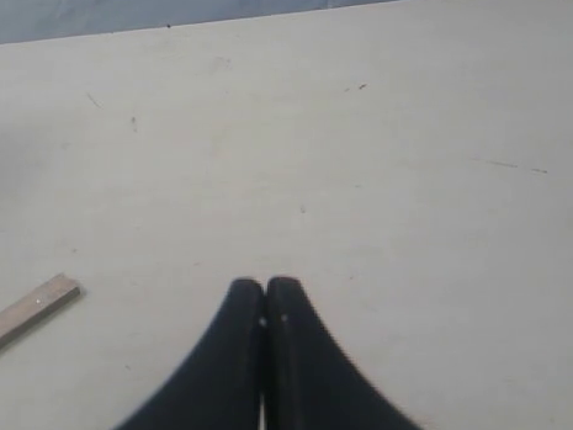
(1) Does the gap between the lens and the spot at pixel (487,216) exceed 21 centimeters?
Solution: Yep.
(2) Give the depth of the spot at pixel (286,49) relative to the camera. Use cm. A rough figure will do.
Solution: 59 centimeters.
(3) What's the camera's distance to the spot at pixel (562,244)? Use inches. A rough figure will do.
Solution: 15 inches.
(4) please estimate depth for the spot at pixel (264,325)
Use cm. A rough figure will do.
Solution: 10 centimeters.
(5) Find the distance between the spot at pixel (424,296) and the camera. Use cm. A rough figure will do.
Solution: 35 centimeters.
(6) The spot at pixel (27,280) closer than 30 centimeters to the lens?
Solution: Nope.
